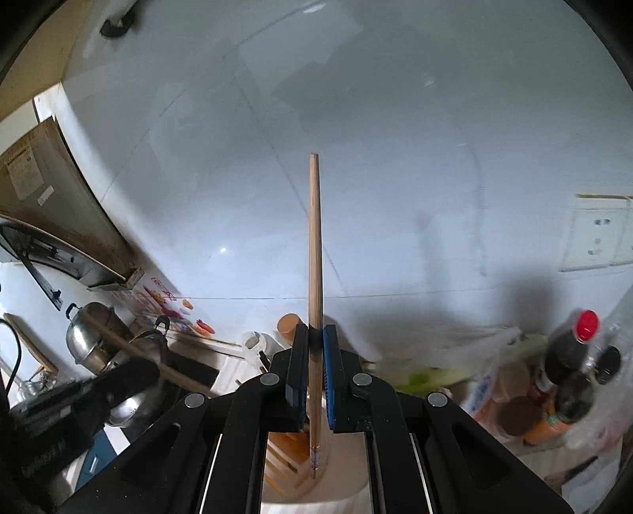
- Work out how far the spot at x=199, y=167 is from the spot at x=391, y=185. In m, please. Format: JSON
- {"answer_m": 0.189}
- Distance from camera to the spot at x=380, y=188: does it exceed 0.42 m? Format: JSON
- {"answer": false}
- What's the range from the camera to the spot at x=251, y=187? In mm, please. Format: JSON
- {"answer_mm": 221}
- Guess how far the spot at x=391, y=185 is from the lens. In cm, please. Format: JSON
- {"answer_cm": 17.6}
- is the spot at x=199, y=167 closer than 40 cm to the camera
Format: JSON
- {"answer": true}
